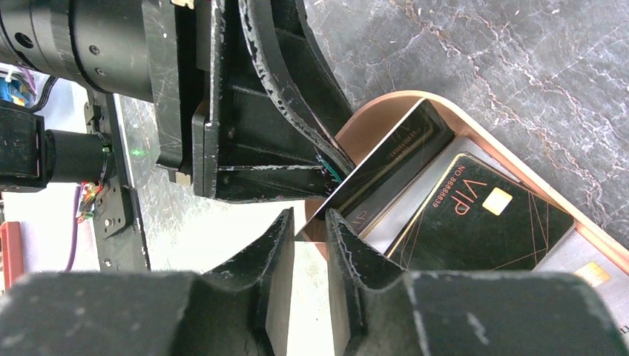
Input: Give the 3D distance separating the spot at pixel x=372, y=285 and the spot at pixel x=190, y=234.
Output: It's about 28.8 cm.
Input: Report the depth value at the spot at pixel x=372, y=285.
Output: It's roughly 6.6 cm from the lens.
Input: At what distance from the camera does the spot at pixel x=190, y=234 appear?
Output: Approximately 31.8 cm.
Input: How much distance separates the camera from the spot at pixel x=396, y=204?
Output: Approximately 17.2 cm.
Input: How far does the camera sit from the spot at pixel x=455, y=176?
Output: 14.8 cm, roughly.
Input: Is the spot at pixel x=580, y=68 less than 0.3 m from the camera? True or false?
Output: true
